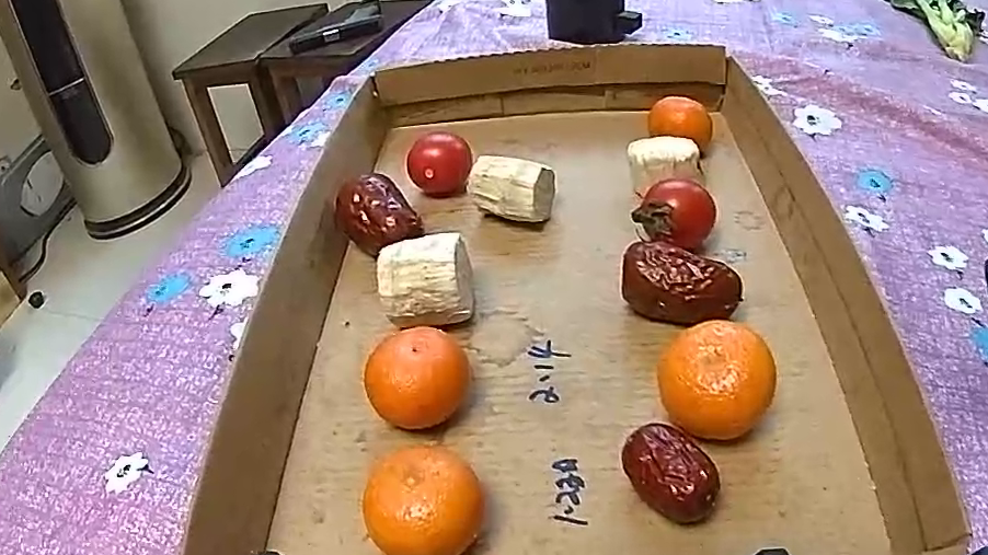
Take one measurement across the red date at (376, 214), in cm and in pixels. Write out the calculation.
True size ≈ 3.0 cm
Edge pixels: (347, 236), (403, 194)
Size in pixels = √((403 − 347)² + (236 − 194)²) = 70 px
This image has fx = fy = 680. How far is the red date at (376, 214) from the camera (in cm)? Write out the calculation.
Depth = focal length × true size / size in pixels = 680 × 3.0 / 70 = 29.1 cm
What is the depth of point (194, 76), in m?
1.337
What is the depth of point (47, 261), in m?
1.715
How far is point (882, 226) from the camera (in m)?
0.280
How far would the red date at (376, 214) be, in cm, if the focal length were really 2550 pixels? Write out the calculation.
Depth = focal length × true size / size in pixels = 2550 × 3.0 / 70 = 109.3 cm
